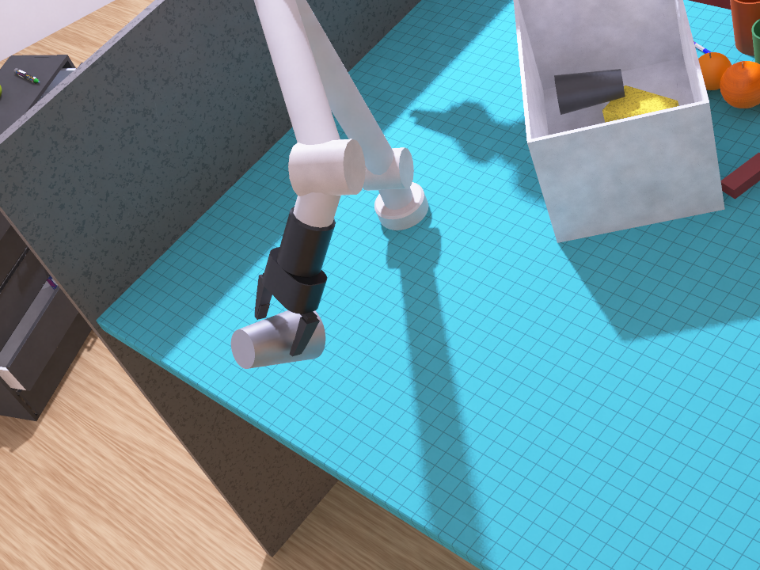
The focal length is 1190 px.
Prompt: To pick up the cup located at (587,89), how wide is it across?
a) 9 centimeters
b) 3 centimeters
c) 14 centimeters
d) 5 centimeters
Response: d

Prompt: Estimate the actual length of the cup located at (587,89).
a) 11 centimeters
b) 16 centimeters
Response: a

